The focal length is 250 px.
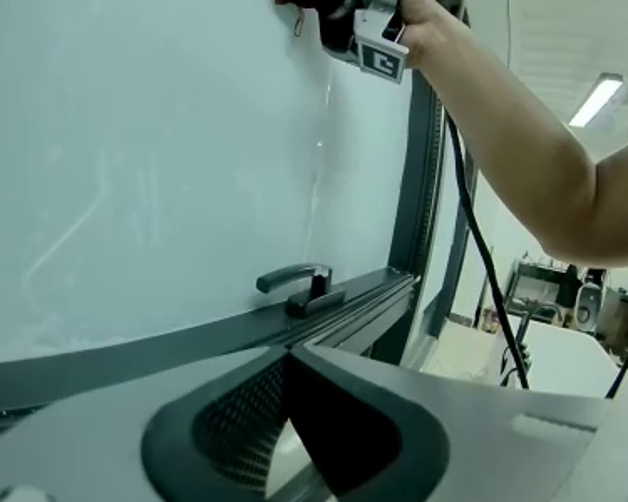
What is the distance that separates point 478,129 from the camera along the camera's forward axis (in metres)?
0.223

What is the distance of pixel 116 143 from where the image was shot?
0.147m

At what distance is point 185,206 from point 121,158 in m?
0.070

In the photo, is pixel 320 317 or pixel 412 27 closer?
pixel 412 27

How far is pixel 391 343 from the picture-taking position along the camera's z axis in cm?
76.4

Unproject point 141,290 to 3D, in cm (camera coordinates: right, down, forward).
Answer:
(-14.9, 3.7, 19.2)

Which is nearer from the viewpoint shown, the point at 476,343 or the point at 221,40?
the point at 221,40

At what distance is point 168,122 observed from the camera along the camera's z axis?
0.176 m

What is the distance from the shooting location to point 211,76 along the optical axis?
0.193 m

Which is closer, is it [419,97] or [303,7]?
[303,7]

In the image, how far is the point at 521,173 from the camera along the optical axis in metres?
0.213

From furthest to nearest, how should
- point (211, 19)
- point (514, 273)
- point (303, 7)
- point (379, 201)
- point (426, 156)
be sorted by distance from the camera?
1. point (514, 273)
2. point (426, 156)
3. point (379, 201)
4. point (303, 7)
5. point (211, 19)

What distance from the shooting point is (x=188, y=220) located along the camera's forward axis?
21.5 centimetres

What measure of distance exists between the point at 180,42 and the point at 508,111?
31.2 cm

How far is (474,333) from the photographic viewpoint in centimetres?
267.8

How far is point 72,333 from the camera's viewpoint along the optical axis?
14.8 cm

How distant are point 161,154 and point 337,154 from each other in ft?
0.901

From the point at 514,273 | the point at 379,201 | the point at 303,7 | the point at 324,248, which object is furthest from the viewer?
the point at 514,273

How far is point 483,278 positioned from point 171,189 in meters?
3.543

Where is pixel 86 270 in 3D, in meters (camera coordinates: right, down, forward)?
(-0.173, 0.019, 0.151)

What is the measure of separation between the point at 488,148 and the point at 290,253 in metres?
0.269

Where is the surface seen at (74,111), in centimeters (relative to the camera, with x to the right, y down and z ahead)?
(-16.7, -9.6, 11.6)

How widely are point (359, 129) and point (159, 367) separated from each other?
450mm
